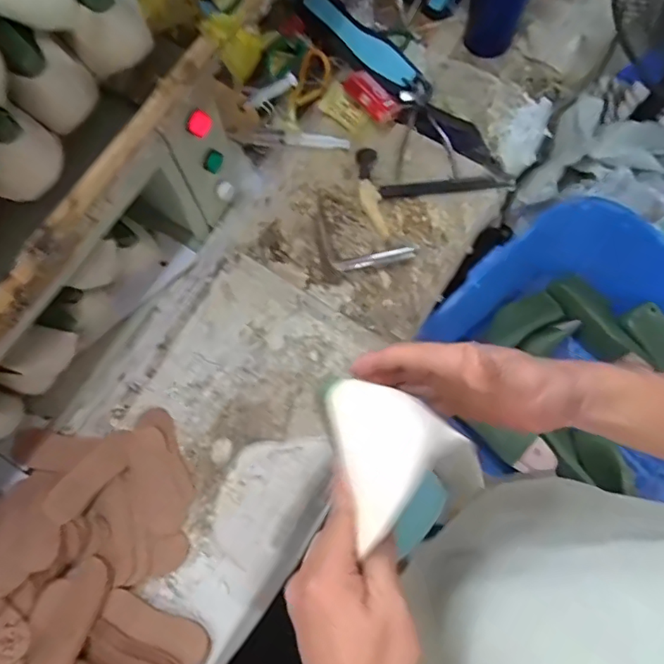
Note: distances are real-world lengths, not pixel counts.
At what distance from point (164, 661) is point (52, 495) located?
24.8 centimetres

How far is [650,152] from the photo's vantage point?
0.938 m

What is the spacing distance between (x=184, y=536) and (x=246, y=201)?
0.489 metres

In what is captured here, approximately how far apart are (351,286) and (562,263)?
17.53 inches

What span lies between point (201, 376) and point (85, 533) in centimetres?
24.3

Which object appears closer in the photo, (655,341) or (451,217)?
(451,217)

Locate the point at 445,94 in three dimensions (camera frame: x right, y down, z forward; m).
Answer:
(0.180, -0.378, 0.831)

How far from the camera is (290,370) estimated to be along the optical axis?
2.366 feet

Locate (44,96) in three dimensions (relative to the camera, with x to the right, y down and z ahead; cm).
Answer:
(-25.7, -21.0, 45.8)

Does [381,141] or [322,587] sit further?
[381,141]

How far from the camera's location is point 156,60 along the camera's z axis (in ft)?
1.723

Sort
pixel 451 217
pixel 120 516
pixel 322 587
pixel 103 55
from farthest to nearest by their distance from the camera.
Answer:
pixel 451 217
pixel 120 516
pixel 103 55
pixel 322 587

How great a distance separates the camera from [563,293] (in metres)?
0.971

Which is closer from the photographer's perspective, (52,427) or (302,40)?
(52,427)

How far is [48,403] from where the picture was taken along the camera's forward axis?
720 millimetres

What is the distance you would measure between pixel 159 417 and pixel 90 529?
0.528ft

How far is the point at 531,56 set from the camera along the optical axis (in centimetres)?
85.0

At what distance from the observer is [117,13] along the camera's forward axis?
1.467ft

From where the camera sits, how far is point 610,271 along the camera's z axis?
3.066ft

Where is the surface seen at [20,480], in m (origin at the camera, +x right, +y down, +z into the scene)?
(-0.411, 0.197, 0.677)

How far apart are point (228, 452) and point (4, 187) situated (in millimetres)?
410

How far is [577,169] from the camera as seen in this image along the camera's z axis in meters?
0.959

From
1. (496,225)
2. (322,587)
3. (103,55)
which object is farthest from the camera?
(496,225)
